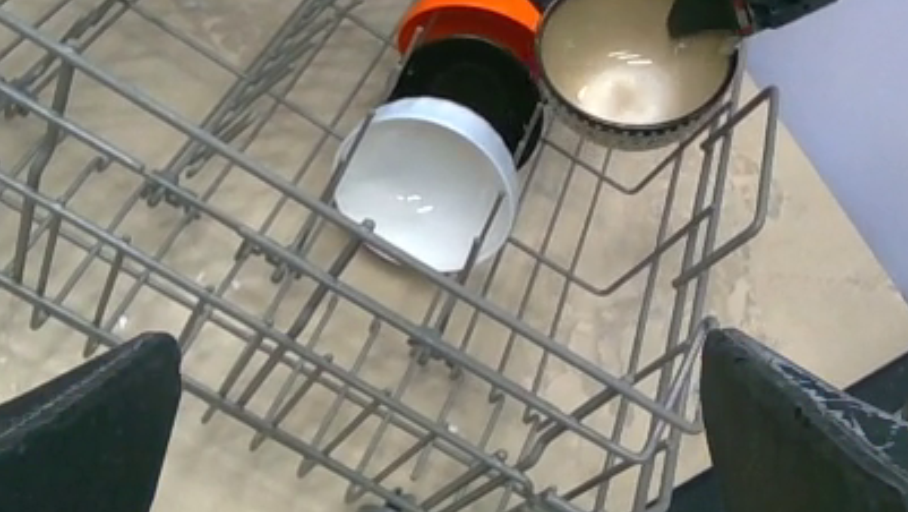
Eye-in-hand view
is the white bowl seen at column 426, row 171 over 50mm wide Yes
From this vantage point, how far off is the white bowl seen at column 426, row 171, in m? About 0.549m
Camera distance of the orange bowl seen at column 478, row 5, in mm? About 589mm
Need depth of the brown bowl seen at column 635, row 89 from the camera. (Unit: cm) About 52.0cm
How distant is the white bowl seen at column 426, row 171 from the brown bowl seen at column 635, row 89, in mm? About 136mm
